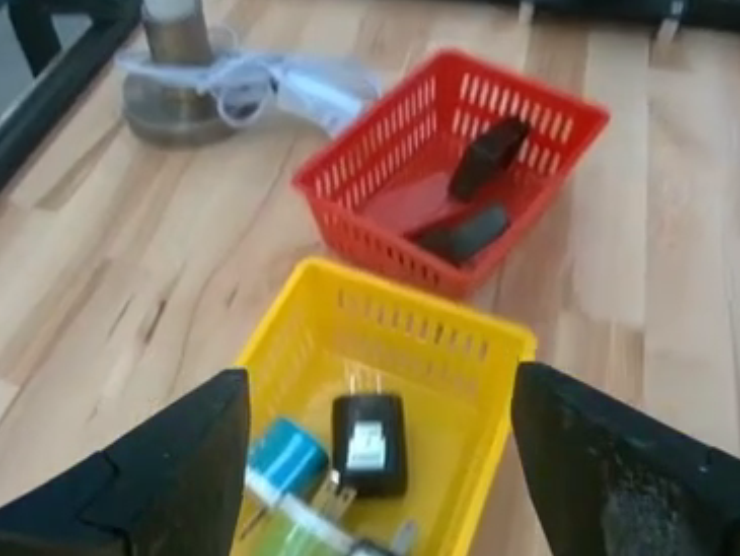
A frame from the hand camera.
How far in front of the end effector tip, along its axis, is the red basket @ (372, 183)? 0.302 metres
Tell me how far the end effector's fingertips are from the yellow basket @ (357, 333). 0.214 metres
